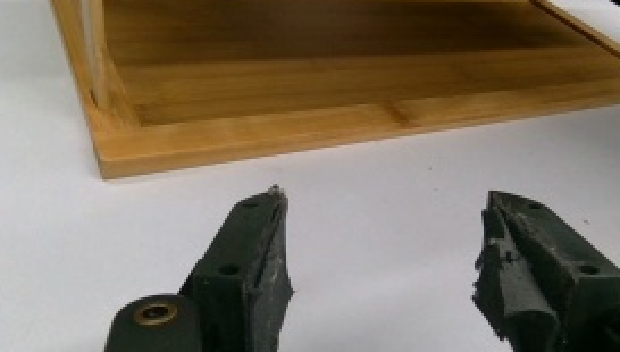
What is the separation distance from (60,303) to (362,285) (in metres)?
0.105

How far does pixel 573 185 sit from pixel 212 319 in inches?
10.19

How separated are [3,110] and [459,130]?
9.32 inches

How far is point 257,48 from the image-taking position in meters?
0.312

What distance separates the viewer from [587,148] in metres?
0.308

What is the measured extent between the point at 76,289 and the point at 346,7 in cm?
30.1

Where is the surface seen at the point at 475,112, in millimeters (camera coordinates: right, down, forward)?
(102, -39, 297)

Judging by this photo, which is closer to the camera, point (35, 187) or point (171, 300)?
point (171, 300)

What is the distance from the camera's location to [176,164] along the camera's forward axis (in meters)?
0.222

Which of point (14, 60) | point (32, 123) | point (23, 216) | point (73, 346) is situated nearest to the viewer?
point (73, 346)

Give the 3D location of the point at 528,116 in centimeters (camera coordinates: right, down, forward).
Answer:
(14.6, -3.9, 32.2)

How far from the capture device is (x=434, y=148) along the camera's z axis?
0.273m

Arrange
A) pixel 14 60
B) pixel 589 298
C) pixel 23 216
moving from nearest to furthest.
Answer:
pixel 589 298 < pixel 23 216 < pixel 14 60

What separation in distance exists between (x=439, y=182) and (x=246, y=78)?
121 mm

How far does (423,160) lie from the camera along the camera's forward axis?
10.38 inches

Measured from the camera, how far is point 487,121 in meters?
0.304

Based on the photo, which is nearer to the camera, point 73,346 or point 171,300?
point 171,300

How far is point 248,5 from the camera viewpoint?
1.171 feet

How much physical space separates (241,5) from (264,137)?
156 mm

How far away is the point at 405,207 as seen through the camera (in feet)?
0.756

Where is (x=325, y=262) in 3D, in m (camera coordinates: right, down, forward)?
(0.007, 0.035, 0.196)

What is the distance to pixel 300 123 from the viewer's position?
0.824ft

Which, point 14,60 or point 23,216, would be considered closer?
point 23,216
